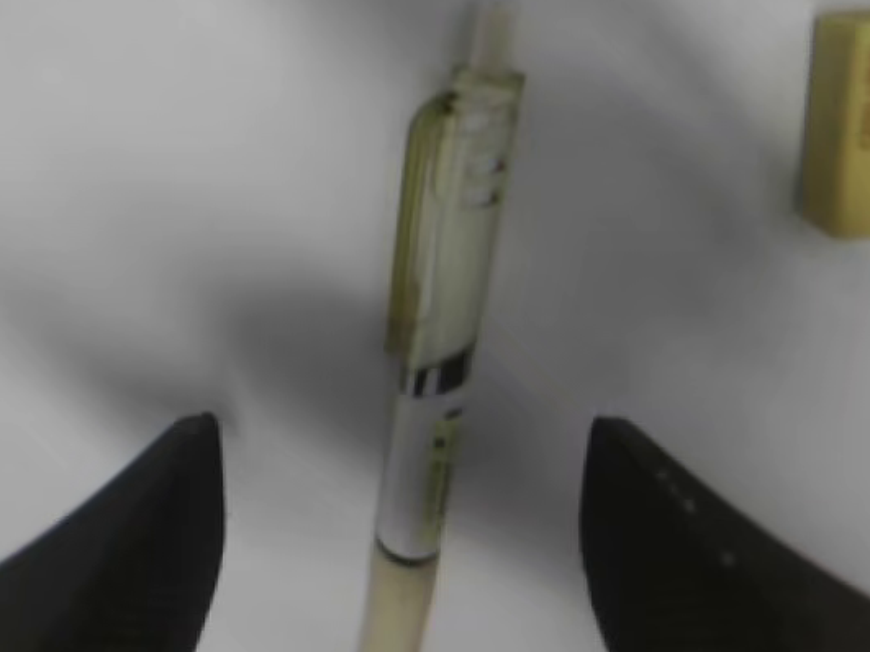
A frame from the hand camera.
Camera frame vertical offset sign from the gripper's centerline for the eraser at 854,154	Up.
fingertip distance (the pen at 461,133)	5 centimeters.
L/R offset from the gripper to the eraser at 854,154	7 centimeters right.
the eraser at 854,154 distance from lens	12 centimeters.
